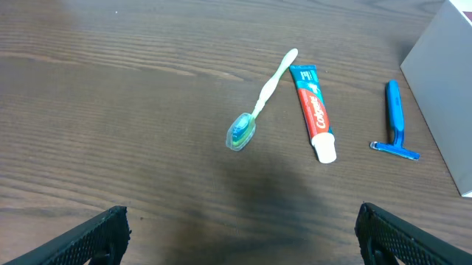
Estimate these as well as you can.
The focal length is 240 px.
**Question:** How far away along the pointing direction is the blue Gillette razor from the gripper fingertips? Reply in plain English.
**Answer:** Ignoring sideways offset, the blue Gillette razor is ahead of the fingertips along the approach axis by 0.134 metres.

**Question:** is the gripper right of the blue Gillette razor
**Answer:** No.

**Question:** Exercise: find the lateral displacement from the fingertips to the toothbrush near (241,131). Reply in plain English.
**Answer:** The side offset from the fingertips to the toothbrush near (241,131) works out to 0.004 metres to the right.

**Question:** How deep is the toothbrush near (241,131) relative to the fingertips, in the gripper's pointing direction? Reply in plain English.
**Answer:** Looking down the gripper's axis, the fingertips are behind the toothbrush near (241,131) by 0.140 metres.

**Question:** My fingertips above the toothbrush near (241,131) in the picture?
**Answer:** No.

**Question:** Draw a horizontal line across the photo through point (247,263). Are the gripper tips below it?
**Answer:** No.

